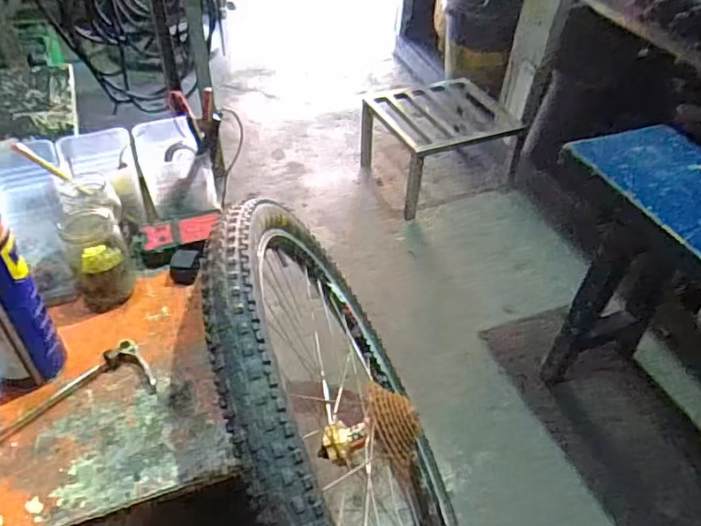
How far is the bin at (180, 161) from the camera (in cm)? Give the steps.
Edges: (165, 118), (188, 214)
Real span ≈ 13.0 cm
Apparent span = √((188 - 165)² + (214 - 118)²) = 99 px
Focal length ≈ 570 px
Depth = focal length × real span / apparent span = 570 × 13.0 / 99 = 74.8 cm
